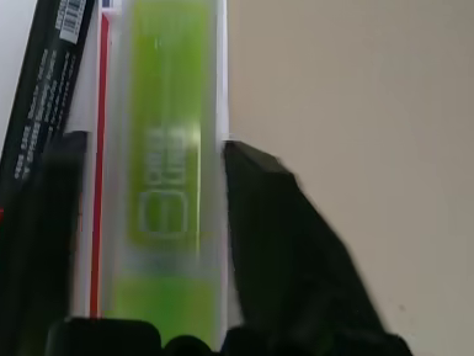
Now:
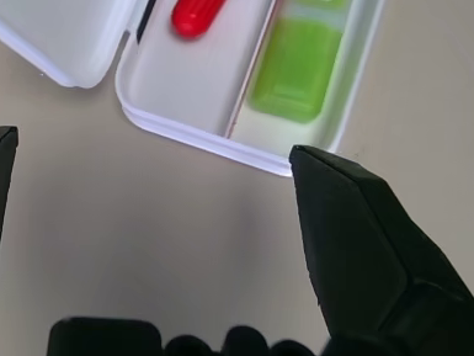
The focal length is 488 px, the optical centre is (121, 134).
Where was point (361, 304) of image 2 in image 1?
on the gripper
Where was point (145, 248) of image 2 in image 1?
out of view
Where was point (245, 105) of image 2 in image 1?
out of view
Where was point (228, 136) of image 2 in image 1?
out of view
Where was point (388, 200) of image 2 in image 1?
on the gripper
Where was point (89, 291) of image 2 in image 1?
out of view
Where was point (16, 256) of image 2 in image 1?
out of view
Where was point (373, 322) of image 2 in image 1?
on the gripper
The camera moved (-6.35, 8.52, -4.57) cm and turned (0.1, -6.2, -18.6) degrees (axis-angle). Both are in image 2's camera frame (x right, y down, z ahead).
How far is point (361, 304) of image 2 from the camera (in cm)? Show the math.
In image 1: it moves with the camera, so can't triangulate
Depth by eye ≈ 8.8 cm
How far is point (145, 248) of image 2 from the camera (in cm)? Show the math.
In image 1: out of view, so can't triangulate
Depth by eye ≈ 18.4 cm
